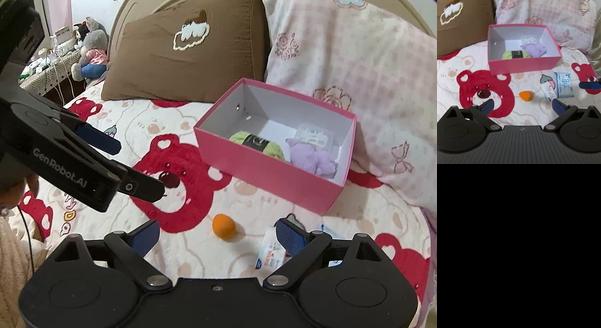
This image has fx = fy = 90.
The orange sponge at column 525, row 96 or pixel column 559, row 62: which one is farther away from the camera?
(A) the orange sponge at column 525, row 96 (B) pixel column 559, row 62
B
Which is closer: the pink box at column 523, row 65, the lilac plush at column 535, row 50?
(A) the pink box (B) the lilac plush
A
Estimate the camera's range to the small white packet at column 548, row 91.
(A) 18.1 cm (B) 37.4 cm
B
